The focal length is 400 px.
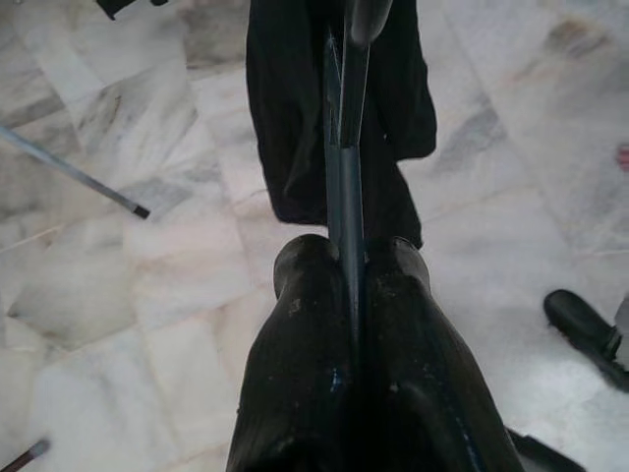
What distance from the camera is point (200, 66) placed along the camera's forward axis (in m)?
1.02

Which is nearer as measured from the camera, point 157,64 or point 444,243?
point 444,243

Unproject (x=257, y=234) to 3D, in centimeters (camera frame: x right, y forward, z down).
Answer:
(-13.2, 86.5, -0.4)

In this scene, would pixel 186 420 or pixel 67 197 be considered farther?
pixel 67 197

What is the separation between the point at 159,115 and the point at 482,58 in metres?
0.78

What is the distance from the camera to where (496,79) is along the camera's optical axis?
86.7 cm

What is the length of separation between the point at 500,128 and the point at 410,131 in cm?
69.4

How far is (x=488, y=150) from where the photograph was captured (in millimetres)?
824

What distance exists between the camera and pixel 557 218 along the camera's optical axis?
2.497 ft

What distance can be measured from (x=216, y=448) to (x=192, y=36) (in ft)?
3.25

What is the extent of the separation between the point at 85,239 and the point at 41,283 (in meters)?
0.14

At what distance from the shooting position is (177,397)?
0.81 metres

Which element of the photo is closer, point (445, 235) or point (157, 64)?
point (445, 235)

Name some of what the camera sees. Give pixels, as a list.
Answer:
- dark hanger (344, 176)

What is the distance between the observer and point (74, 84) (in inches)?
42.55

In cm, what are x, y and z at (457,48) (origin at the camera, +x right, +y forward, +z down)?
(31.6, 90.3, -42.6)

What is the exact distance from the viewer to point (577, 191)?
0.77 m

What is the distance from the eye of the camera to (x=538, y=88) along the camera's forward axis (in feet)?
2.78
